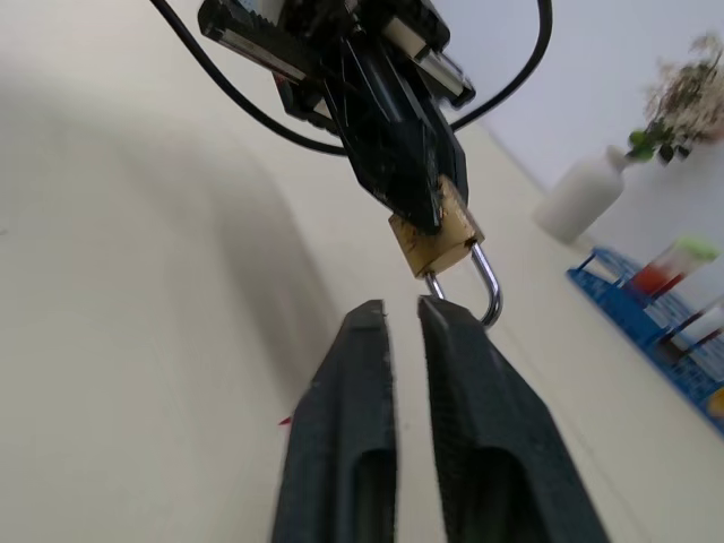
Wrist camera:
Report the depth value at point (319, 87).
a) 168mm
b) 475mm
c) 282mm

a

Which of these is closer to the viewer: point (570, 294) or point (582, 208)?
a) point (570, 294)
b) point (582, 208)

a

Camera distance of point (661, 258)?
a) 315mm
b) 536mm

b

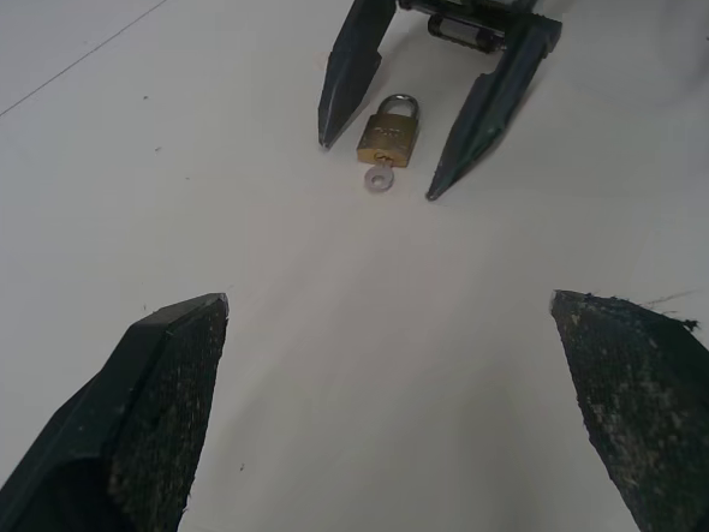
Report the depth value at point (395, 60).
a) 254mm
b) 386mm

a

Which of these is closer to the viewer: point (144, 467) or point (496, 89)?
a) point (144, 467)
b) point (496, 89)

a

Camera distance of point (388, 172)?
a) 65mm
b) 216mm
c) 119mm

b

